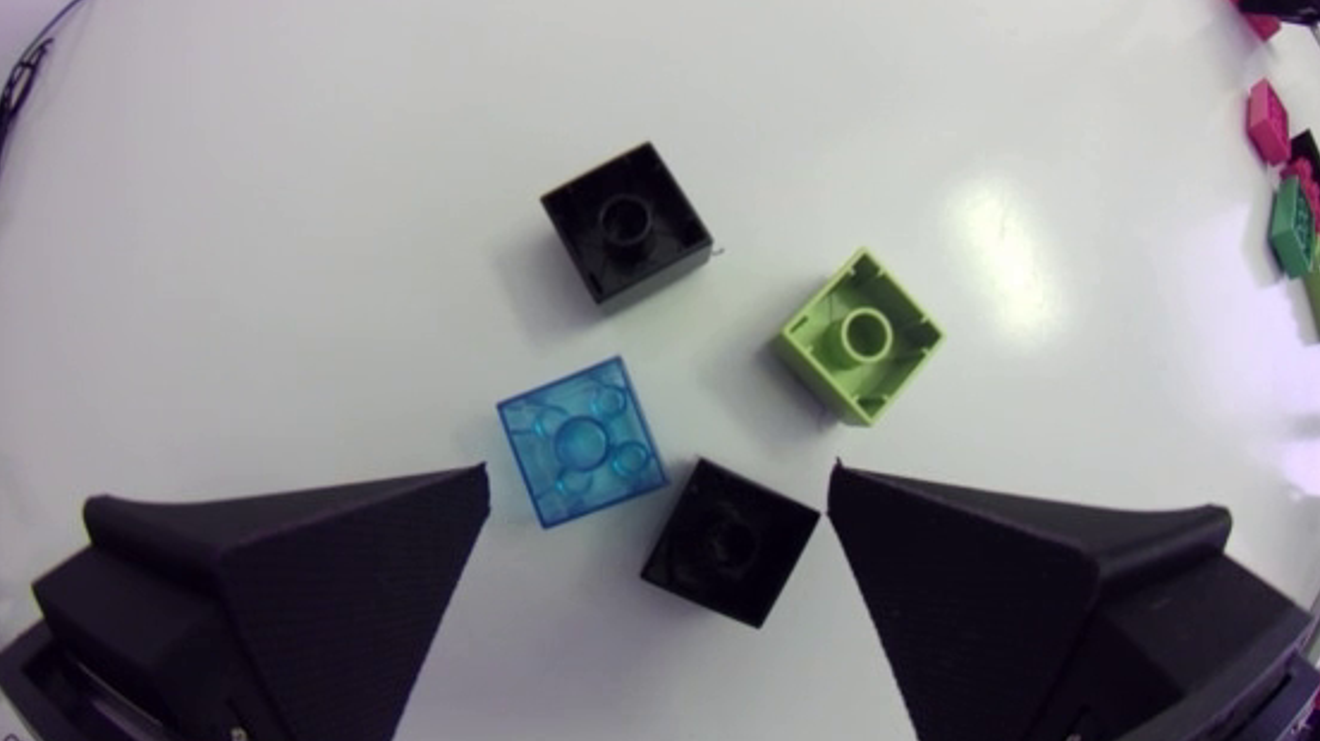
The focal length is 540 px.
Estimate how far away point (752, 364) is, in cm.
14.3
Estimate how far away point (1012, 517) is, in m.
0.06
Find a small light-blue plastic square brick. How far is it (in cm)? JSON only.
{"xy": [575, 424], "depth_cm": 12.2}
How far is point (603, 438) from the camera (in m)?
0.12
